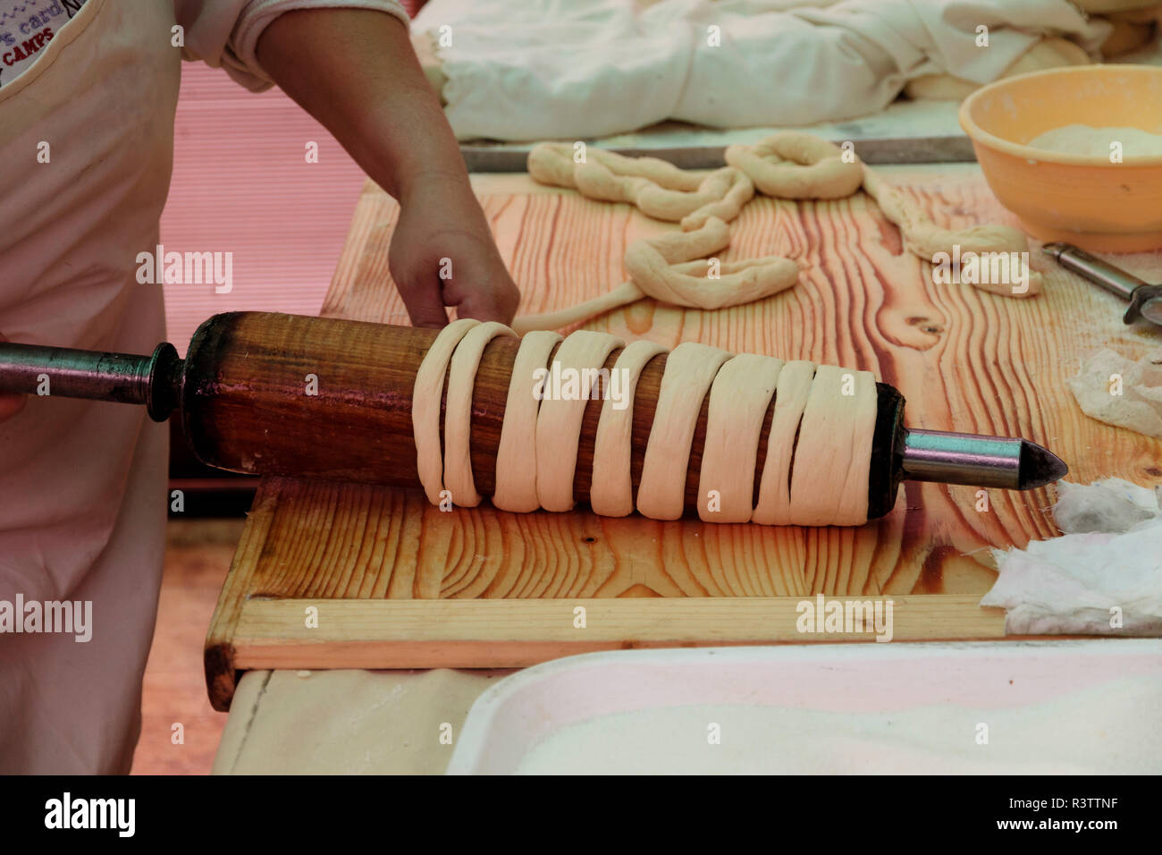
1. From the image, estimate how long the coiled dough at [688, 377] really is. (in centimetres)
My estimate is 26.4 cm.
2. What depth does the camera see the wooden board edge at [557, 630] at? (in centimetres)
I'd say 91.7 cm.
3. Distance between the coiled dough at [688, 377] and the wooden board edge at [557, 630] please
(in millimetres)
Roughly 173 mm in a straight line.
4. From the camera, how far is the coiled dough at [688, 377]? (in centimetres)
Somewhere near 99.2 cm.
